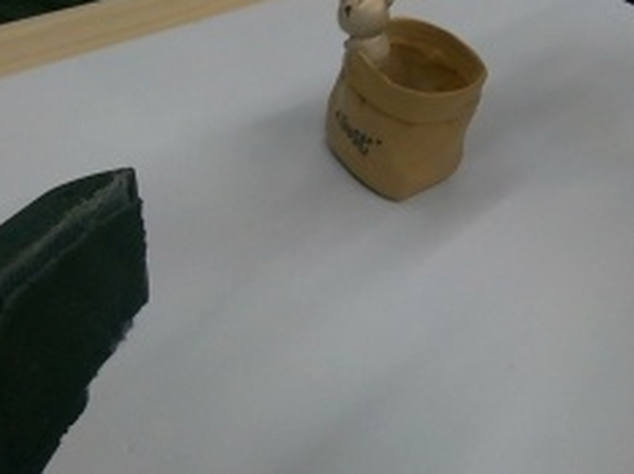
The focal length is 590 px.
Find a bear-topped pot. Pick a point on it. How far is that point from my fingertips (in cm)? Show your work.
Where the fingertips would meet: pixel (426, 190), depth ≈ 11.4 cm
Bear-topped pot: pixel (402, 104), depth ≈ 29.7 cm
Forward = object depth - fingertip depth = 29.7 - 11.4 = 18.3 cm
Right of the fingertips ≈ 0.3 cm
Down from the fingertips ≈ -3.1 cm
Total distance = √(forward² + right² + down²) = √(18.3² + 0.3² + (-3.1)²) = 18.6 cm
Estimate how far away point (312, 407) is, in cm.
24.4
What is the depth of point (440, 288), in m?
0.30
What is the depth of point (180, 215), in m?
0.31
